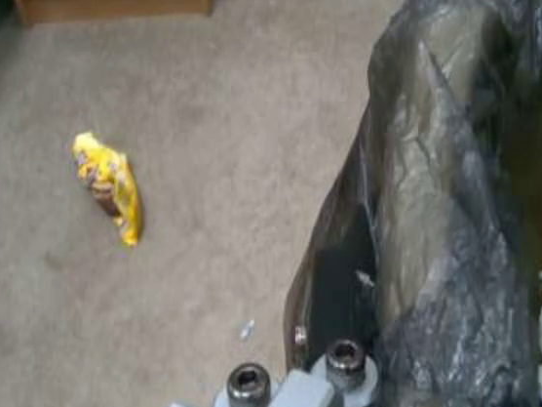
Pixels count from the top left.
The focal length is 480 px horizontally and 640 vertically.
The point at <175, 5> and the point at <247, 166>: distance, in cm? 42.8 cm
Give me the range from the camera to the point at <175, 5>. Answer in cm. 108.2 cm
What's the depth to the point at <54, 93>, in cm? 96.2 cm
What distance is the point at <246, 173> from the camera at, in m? 0.793 m
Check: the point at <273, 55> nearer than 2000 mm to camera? Yep
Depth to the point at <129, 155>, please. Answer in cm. 84.1 cm
